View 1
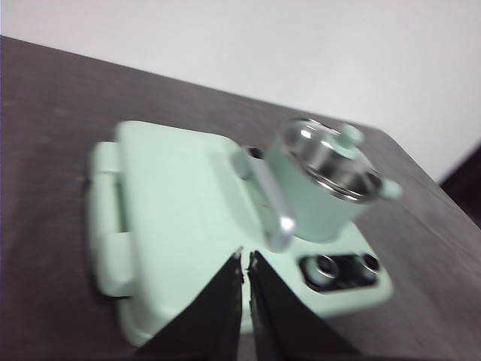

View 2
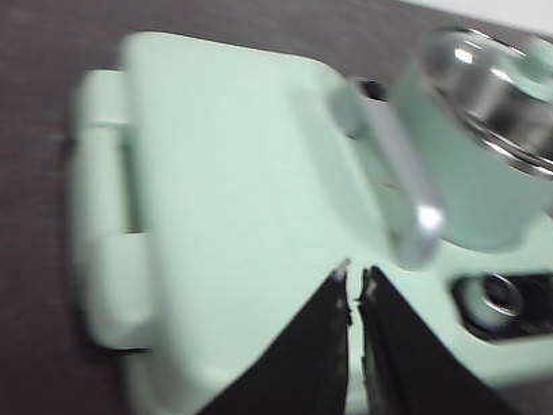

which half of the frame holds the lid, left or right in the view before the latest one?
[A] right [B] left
[A]
